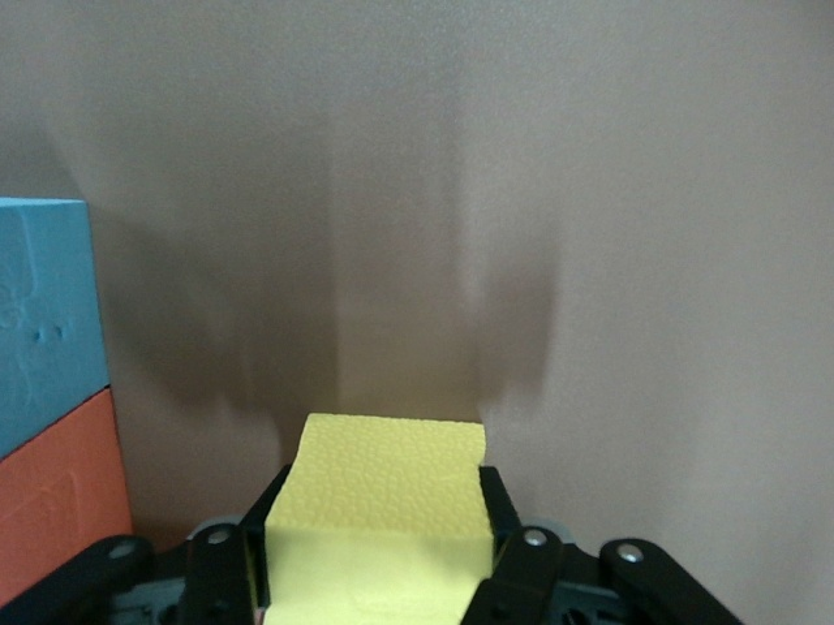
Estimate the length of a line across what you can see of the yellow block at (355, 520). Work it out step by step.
Actual span ≈ 5.3 cm
Edge pixels: (267, 519), (488, 522)
Apparent span = √((488 − 267)² + (522 − 519)²) = 221 px
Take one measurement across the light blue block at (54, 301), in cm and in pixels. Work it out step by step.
Actual span ≈ 6.2 cm
Edge pixels: (54, 201), (54, 421)
Apparent span = 421 − 201 = 220 px
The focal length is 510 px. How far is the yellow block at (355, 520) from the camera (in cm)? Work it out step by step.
Distance = focal length × actual span / apparent span = 510 × 5.3 / 221 = 12.2 cm
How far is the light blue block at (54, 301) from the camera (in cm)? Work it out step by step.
Distance = focal length × actual span / apparent span = 510 × 6.2 / 220 = 14.4 cm
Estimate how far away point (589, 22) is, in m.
0.143
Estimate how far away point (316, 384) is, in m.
0.169
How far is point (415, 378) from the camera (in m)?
0.169
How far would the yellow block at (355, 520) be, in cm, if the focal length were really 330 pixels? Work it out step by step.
Distance = focal length × actual span / apparent span = 330 × 5.3 / 221 = 7.9 cm
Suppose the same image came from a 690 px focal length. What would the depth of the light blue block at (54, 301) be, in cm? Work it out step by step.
Distance = focal length × actual span / apparent span = 690 × 6.2 / 220 = 19.4 cm
